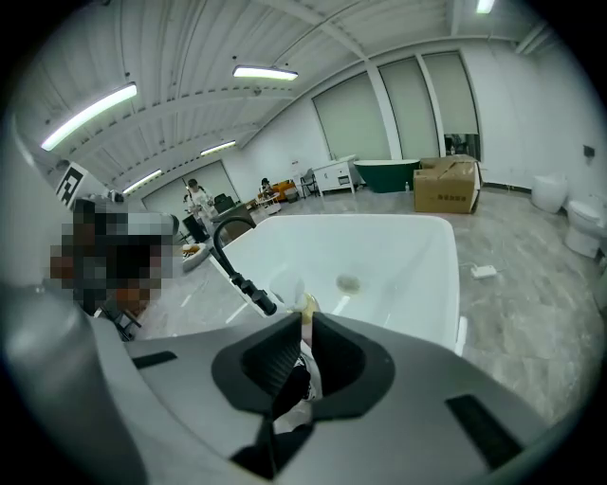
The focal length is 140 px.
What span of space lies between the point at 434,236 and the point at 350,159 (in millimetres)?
3114

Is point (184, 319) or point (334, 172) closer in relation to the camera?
point (184, 319)

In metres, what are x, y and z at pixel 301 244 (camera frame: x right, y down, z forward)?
(-0.043, 0.012, 1.271)

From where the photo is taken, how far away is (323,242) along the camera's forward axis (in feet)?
3.562

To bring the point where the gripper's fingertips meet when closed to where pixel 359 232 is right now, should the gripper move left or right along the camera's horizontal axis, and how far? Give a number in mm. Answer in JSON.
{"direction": "right", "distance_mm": 344}

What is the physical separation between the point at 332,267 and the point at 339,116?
150.97 inches

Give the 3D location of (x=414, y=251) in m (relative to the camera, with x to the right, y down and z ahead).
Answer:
(0.582, 0.043, 0.658)

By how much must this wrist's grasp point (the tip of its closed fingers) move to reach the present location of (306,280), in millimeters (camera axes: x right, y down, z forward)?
(14, 263, 1078)

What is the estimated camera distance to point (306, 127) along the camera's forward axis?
346.1cm

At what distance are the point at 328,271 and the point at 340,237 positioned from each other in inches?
12.37

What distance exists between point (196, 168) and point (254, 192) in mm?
2841

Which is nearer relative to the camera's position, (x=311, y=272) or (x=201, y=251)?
(x=311, y=272)

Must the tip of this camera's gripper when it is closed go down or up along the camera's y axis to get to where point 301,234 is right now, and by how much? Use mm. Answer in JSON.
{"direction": "up", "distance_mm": 131}

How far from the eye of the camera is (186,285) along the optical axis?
2.130 metres

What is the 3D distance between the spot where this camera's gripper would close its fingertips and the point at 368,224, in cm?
80.9

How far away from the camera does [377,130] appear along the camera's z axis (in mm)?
2557

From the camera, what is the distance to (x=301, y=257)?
1.324 m

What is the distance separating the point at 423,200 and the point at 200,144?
541.6 centimetres

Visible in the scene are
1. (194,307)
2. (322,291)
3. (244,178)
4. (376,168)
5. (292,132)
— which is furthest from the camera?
(244,178)

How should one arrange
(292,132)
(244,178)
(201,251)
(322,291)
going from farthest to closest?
(244,178) → (292,132) → (201,251) → (322,291)

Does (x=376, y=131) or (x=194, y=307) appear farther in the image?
(x=376, y=131)

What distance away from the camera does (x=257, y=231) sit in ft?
4.494

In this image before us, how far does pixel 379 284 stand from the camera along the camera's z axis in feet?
2.808

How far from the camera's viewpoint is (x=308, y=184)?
4078 mm

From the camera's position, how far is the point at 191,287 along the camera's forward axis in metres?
2.004

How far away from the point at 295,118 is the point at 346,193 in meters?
2.806

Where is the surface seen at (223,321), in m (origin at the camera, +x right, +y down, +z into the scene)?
(-0.831, 0.787, 1.220)
